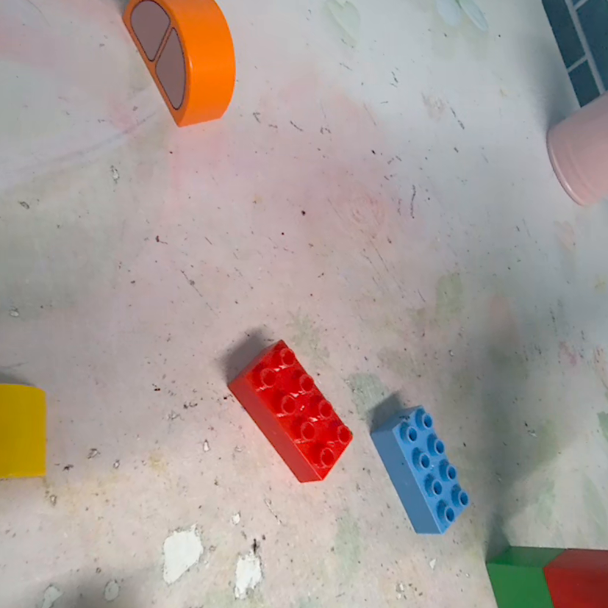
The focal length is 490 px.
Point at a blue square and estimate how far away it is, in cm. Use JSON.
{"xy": [410, 448], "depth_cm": 28.7}
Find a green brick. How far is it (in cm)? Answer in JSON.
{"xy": [518, 567], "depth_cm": 30.8}
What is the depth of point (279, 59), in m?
0.34
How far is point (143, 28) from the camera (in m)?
0.27
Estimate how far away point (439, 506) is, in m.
0.29
